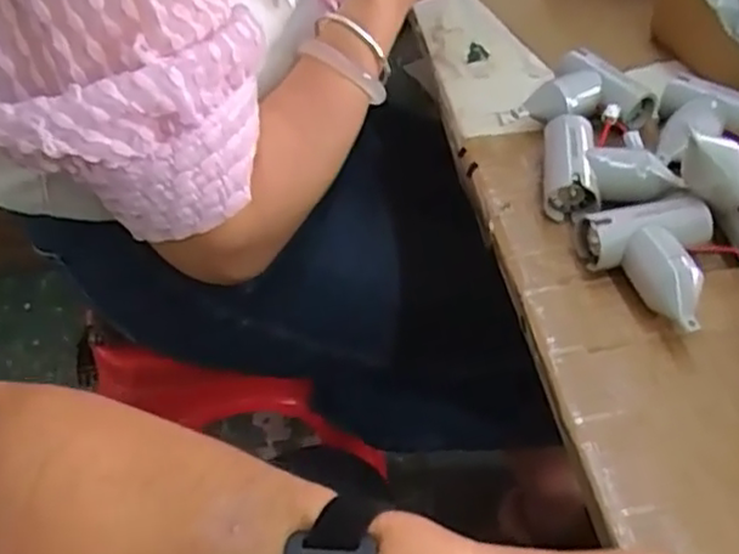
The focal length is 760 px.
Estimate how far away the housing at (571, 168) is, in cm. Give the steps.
Endpoints: (563, 114), (563, 221)
Actual size ≈ 7.1 cm
Size in pixels = 221 - 114 = 107 px
Depth = focal length · actual size / size in pixels = 760 · 7.1 / 107 = 50.4 cm
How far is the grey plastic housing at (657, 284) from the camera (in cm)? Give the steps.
Endpoints: (634, 233), (699, 328)
Actual size ≈ 6.7 cm
Size in pixels = √((699 - 634)² + (328 - 233)²) = 115 px
Depth = focal length · actual size / size in pixels = 760 · 6.7 / 115 = 44.3 cm
